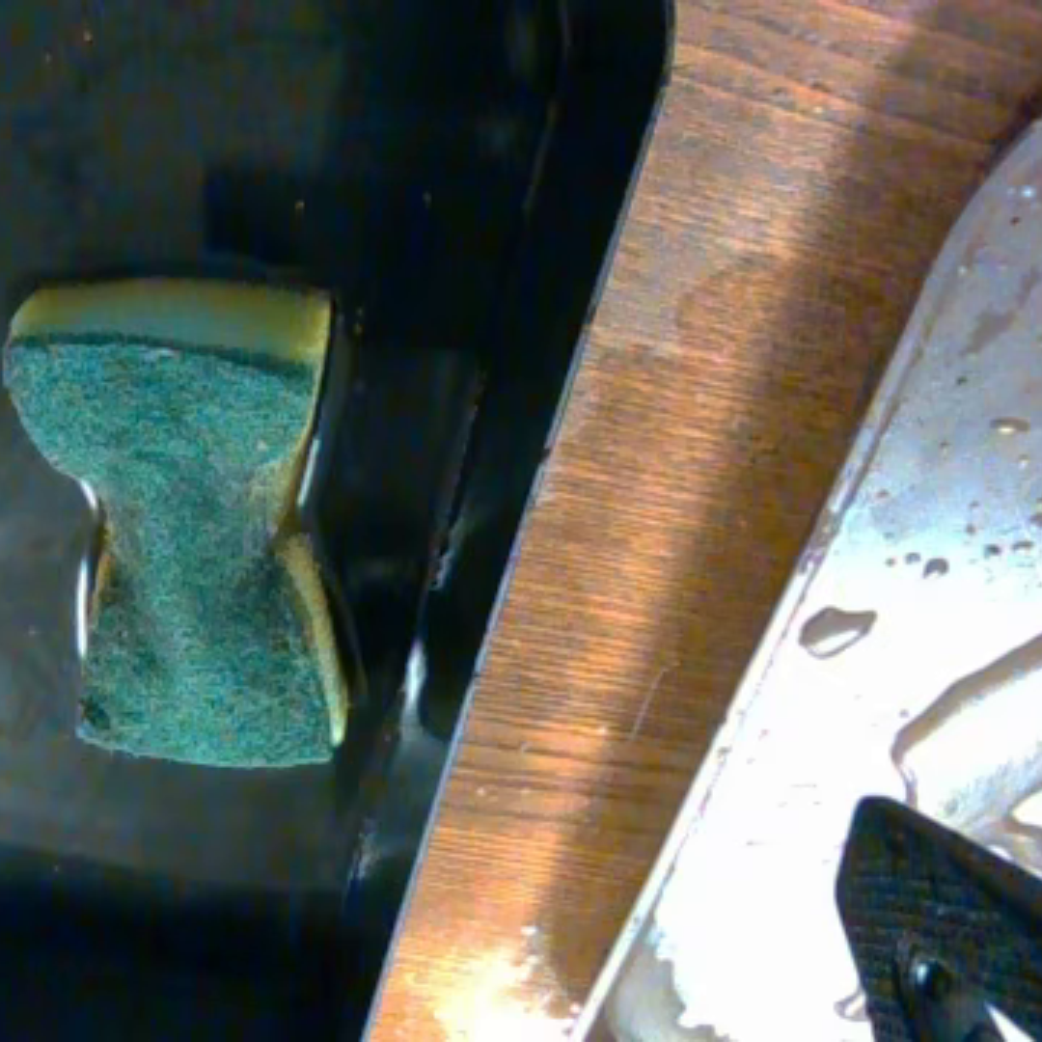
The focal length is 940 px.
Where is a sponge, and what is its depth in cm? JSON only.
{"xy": [160, 366], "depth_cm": 15.3}
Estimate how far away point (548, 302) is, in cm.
16.3
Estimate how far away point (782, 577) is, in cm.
20.5
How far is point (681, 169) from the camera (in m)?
0.167
